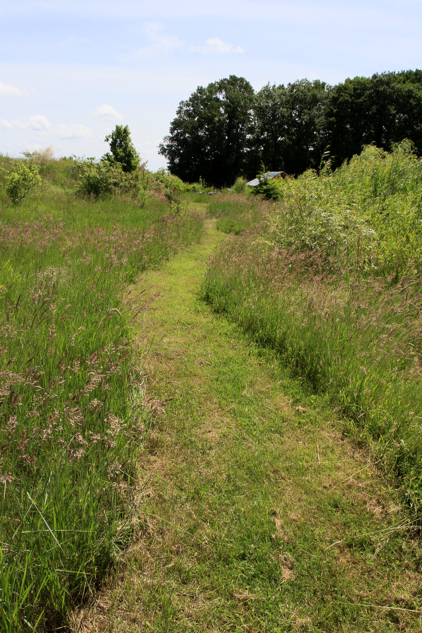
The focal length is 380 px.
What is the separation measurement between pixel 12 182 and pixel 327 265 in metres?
9.10

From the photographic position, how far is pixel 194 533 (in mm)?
2390

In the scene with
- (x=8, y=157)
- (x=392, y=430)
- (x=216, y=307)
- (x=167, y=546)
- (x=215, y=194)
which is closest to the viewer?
(x=167, y=546)

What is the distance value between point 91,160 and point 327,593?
16.5 m

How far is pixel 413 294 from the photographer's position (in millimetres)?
5426

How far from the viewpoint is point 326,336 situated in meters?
4.50

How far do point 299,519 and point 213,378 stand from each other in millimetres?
1983

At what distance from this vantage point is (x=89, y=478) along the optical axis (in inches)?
87.2

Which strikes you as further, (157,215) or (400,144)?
(400,144)

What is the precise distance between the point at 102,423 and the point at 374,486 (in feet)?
6.91

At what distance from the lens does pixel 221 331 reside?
222 inches

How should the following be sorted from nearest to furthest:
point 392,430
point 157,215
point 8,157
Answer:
point 392,430 < point 157,215 < point 8,157

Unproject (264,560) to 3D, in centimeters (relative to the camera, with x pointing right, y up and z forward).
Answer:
(33, -152, 225)

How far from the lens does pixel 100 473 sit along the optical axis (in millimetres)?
2330

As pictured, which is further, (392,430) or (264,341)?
(264,341)

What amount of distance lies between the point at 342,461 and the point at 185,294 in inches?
186

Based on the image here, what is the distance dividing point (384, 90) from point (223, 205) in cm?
3497

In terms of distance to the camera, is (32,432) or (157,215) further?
(157,215)

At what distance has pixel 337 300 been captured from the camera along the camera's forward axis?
5095 millimetres

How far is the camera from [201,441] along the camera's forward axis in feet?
10.7

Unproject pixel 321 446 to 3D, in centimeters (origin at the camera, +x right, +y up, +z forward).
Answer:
(96, -114, 326)

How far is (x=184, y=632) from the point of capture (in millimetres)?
1821

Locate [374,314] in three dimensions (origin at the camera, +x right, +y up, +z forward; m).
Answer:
(1.95, 0.00, 4.62)
